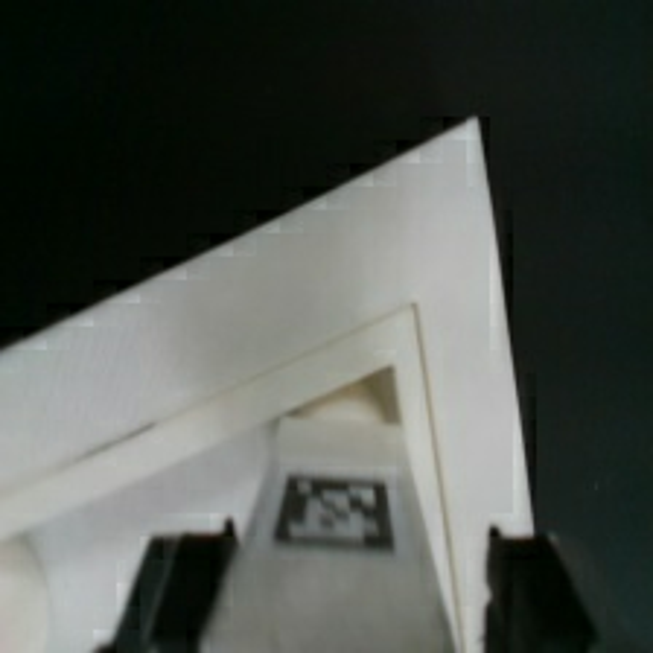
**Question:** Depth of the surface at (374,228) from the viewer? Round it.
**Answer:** 0.11m

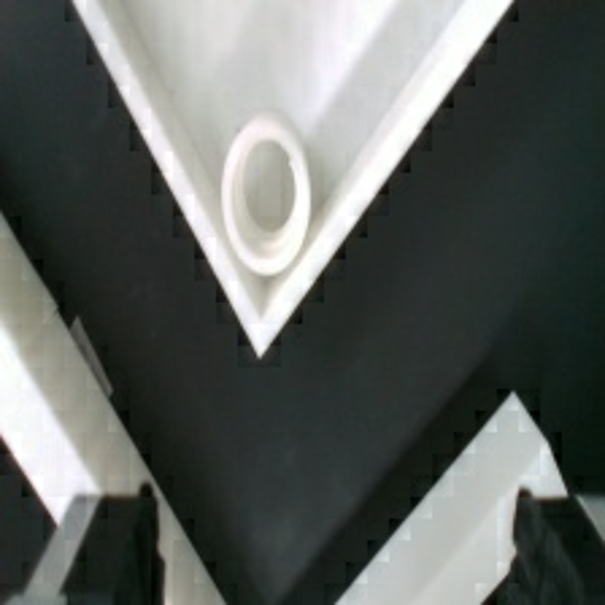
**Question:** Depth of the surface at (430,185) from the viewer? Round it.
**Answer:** 0.19m

